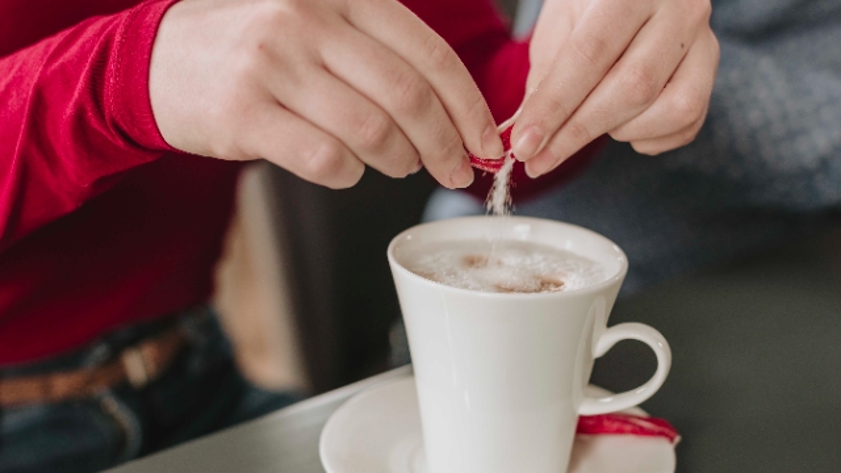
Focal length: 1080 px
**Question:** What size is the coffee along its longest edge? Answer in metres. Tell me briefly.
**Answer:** Approximately 0.077 meters.

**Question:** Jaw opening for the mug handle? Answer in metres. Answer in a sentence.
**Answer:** I'd estimate 0.028 meters.

